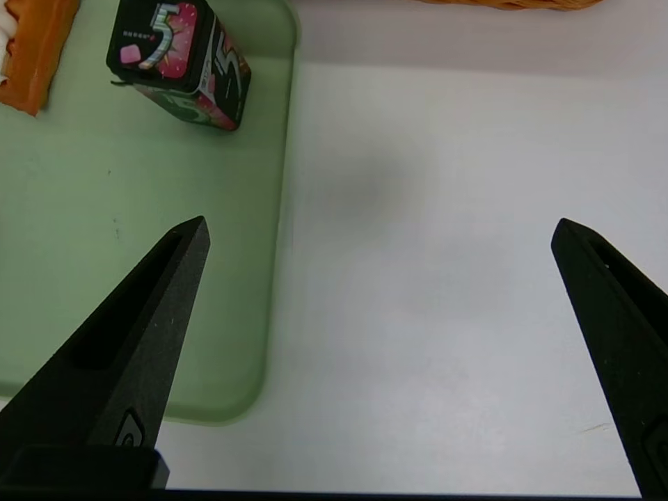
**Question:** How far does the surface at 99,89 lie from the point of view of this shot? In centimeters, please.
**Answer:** It's roughly 29.8 centimeters from the lens.

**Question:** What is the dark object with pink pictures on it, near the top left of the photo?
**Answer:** A small box-shaped package with a 5 on it

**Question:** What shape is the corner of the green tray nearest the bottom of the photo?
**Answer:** Rounded

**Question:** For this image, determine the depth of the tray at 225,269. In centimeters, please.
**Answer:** Depth: 28.5 centimeters.

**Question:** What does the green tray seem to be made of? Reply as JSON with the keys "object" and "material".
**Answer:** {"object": "green tray", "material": "plastic"}

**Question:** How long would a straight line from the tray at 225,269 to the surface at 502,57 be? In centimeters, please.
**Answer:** Roughly 22.2 centimeters.

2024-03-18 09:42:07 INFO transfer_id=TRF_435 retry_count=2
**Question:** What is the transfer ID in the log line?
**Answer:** TRF_435

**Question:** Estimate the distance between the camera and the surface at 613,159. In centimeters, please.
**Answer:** It's roughly 27.9 centimeters from the lens.

